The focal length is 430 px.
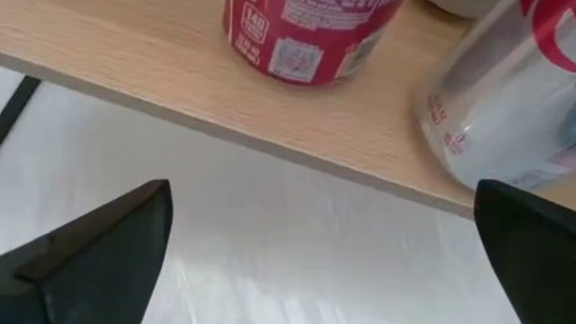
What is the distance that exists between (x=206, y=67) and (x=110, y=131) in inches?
6.54

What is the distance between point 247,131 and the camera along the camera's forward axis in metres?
0.165

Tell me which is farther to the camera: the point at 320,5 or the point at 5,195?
the point at 5,195

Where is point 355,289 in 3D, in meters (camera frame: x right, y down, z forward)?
(0.047, 0.088, 0.301)

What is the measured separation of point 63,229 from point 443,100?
134mm

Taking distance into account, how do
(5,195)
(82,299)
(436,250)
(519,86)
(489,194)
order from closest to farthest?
(82,299) < (489,194) < (519,86) < (5,195) < (436,250)

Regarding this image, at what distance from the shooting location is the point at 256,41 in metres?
0.153

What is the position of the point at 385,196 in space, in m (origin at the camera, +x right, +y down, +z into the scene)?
(0.077, 0.027, 0.335)

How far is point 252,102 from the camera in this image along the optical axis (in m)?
0.170

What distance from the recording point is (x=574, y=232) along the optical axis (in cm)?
8.1

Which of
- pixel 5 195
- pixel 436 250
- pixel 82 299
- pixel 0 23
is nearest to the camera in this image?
pixel 82 299

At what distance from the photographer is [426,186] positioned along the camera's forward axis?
17.3 cm

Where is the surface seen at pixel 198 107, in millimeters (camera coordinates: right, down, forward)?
(-35, -21, 164)

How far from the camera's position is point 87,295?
68 mm

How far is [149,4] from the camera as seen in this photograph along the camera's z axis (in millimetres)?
177

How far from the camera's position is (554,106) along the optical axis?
0.123m

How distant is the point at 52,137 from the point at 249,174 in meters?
0.141

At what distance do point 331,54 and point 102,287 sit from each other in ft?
0.361

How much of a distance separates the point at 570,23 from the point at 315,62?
79 millimetres

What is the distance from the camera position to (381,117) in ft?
0.594

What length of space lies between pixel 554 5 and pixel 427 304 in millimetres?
245

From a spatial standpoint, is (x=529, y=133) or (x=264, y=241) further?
(x=264, y=241)

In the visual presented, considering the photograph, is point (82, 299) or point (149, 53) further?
point (149, 53)
